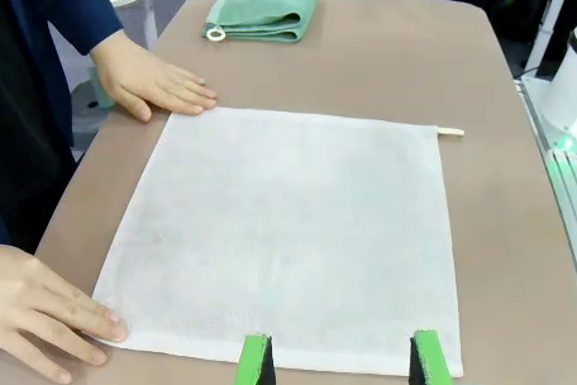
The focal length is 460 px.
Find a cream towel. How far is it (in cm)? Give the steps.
Location: (292, 227)
Edge pixels: (119, 227), (452, 252)
Apparent size = √((452 - 119)² + (252 - 227)²) = 334 px
Physical size ≈ 35.8 cm
Distance from the camera = focal length × physical size / apparent size = 460 × 35.8 / 334 = 49.3 cm
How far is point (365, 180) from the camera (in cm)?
52.4
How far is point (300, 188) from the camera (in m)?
0.509
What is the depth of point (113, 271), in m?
0.424
